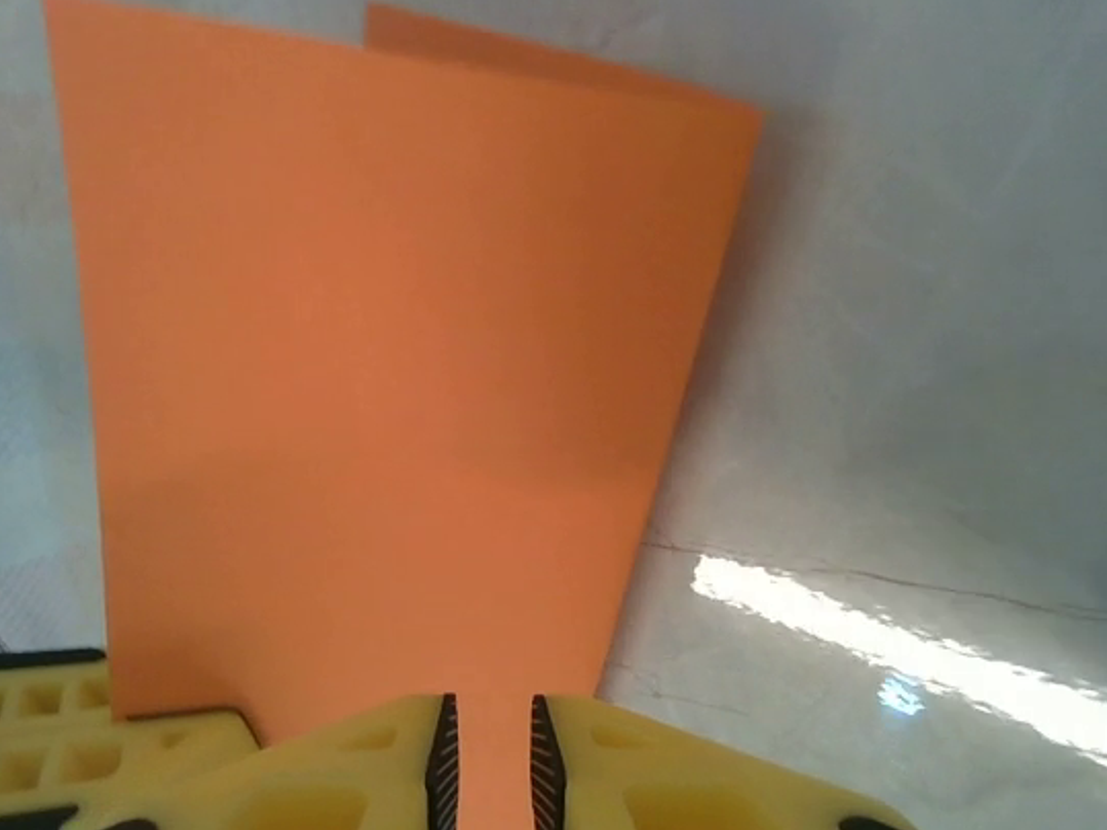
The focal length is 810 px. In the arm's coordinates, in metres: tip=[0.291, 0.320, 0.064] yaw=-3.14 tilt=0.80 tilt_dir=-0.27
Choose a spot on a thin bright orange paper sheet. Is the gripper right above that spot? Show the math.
Thin bright orange paper sheet: pixel (415, 539)
Spot straight below the gripper: (722, 586)
Error right in the image ≈ -0.047 m
Error up in the image ≈ 0.002 m
Image right, in the arm's axes = (cos(yaw), sin(yaw)) = (cos(-3.14), sin(-3.14)) = (-1.000, -0.002)
Image up, in the arm's axes = (-sin(yaw), cos(yaw)) = (0.002, -1.000)
Move = error right × image right + error up × image up = -0.047 × (-1.000, -0.002) + 0.002 × (0.002, -1.000) = (0.047, -0.002) m
New position = tip + move = (0.291, 0.320) + (0.047, -0.002) = (0.338, 0.318) m
Distance to move = √(0.047² + (-0.002)²) = 0.047 m
Lined up (within 0.02 m)? 0.047 ≥ 0.02, so no
